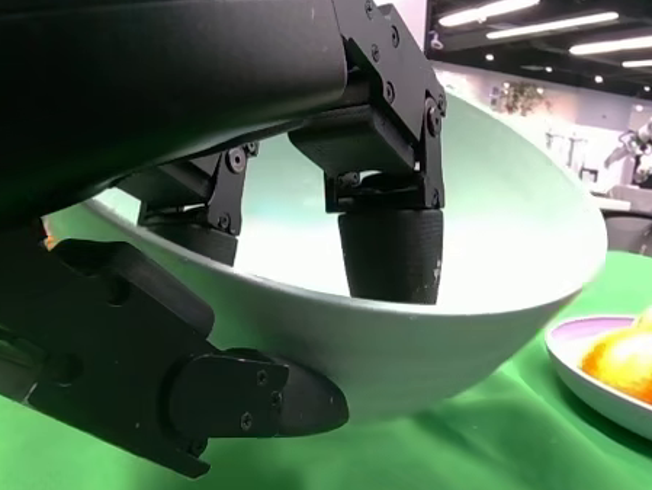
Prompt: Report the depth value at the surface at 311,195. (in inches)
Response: 13.0

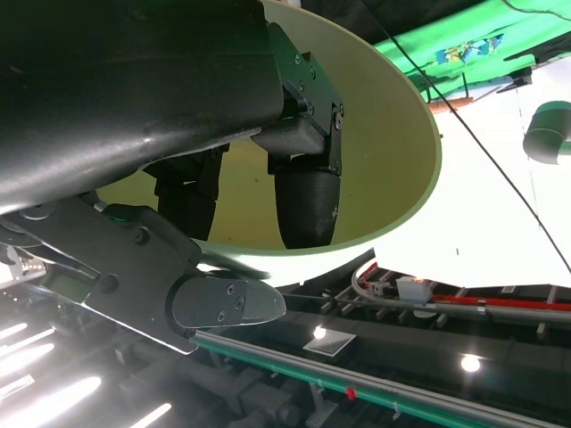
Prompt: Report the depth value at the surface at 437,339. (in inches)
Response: 101.3

